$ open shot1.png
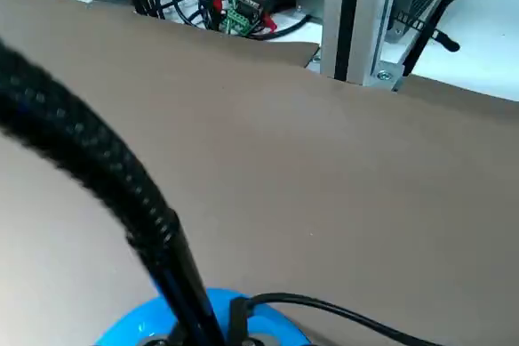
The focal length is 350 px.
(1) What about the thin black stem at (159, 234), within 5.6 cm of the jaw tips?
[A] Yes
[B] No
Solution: B
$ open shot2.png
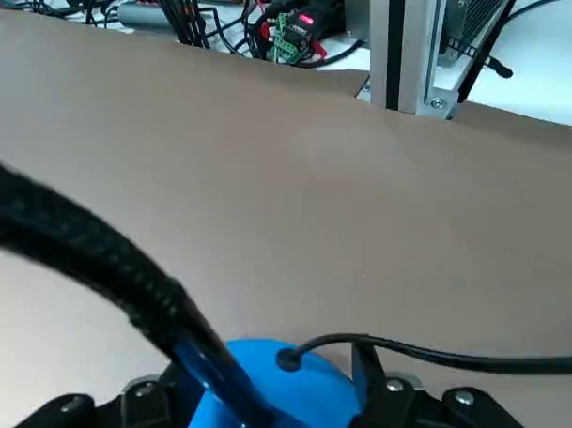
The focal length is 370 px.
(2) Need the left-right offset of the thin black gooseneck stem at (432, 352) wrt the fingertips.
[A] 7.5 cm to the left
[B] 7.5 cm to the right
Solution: B
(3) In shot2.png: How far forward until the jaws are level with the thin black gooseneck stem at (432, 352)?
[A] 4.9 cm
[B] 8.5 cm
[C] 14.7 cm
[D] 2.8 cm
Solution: D
